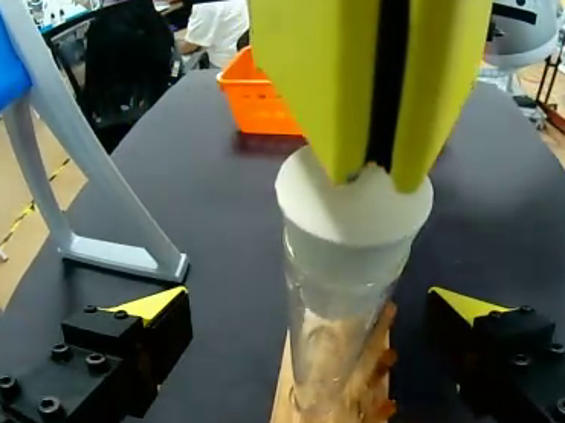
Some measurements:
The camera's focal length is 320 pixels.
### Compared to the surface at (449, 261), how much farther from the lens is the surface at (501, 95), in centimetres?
23.3 cm

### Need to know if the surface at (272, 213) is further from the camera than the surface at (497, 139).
no

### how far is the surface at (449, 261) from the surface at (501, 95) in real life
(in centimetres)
45.6 cm

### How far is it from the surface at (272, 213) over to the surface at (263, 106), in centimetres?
15.3 cm

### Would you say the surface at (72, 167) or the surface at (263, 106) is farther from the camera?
the surface at (72, 167)

